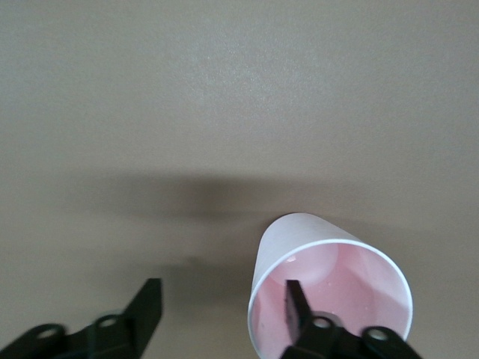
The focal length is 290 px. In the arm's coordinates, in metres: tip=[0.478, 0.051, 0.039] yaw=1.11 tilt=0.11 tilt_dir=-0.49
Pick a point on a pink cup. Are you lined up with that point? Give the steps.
Pink cup: at (349, 280)
Going straight down, the gripper lands at: (228, 253)
Offset right in the image: about 0.082 m
Offset up in the image: about -0.010 m
Image right, in the arm's axes = (cos(yaw), sin(yaw)) = (cos(1.11), sin(1.11)) = (0.445, 0.896)
Image up, in the arm's axes = (-sin(yaw), cos(yaw)) = (-0.896, 0.445)
Move = offset right * image right + offset up * image up = 0.082 * (0.445, 0.896) + (-0.010) * (-0.896, 0.445) = (0.045, 0.069) m
New position = tip + move = (0.478, 0.051) + (0.045, 0.069) = (0.523, 0.120) m
Distance to move = sqrt(0.045^2 + 0.069^2) = 0.082 m
Lined up (within 0.02 m)? 0.082 >= 0.02, so no
